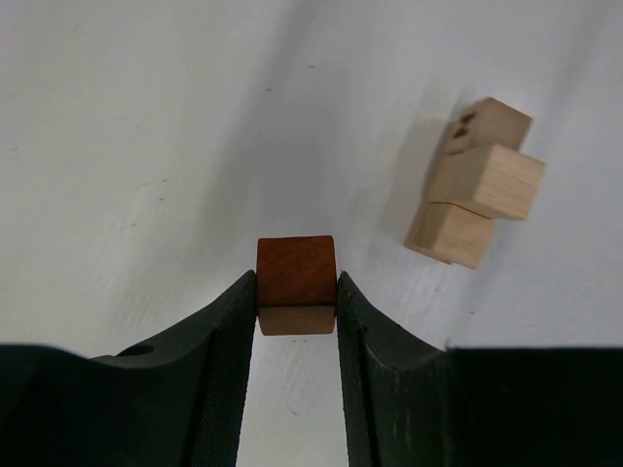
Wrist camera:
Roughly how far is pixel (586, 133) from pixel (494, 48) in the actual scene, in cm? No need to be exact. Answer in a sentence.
Pixel (494, 48) lies at a distance from pixel (586, 133) of about 9 centimetres.
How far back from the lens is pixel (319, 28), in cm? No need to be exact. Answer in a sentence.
The range from the camera to pixel (319, 28) is 24 centimetres.
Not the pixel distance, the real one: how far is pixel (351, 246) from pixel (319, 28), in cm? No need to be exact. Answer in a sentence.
Taking depth into account, pixel (351, 246) and pixel (319, 28) are 14 centimetres apart.
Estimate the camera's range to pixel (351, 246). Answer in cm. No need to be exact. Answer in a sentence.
Pixel (351, 246) sits 25 centimetres from the camera.
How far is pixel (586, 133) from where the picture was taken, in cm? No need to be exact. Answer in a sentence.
Pixel (586, 133) is at a depth of 26 centimetres.
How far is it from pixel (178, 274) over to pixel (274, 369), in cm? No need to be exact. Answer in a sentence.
Pixel (178, 274) and pixel (274, 369) sit about 9 centimetres from each other.
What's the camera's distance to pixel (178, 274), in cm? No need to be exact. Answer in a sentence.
The depth of pixel (178, 274) is 24 centimetres.
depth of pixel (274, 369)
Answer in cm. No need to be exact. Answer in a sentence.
The camera's distance to pixel (274, 369) comes out to 25 centimetres.
